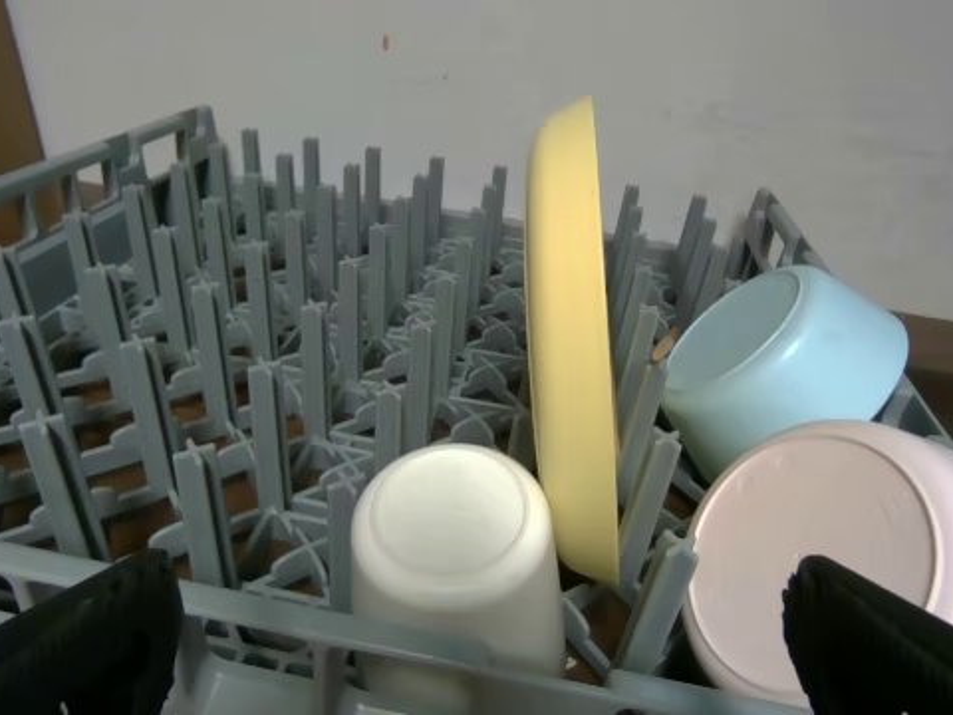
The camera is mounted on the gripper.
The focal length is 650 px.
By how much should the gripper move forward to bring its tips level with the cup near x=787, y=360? roughly 17.1 cm
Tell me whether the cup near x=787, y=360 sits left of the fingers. no
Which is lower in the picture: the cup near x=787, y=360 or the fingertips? the fingertips
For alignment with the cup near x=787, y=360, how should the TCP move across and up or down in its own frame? 12.7 cm right, then 4.8 cm down
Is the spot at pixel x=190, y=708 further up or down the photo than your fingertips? down
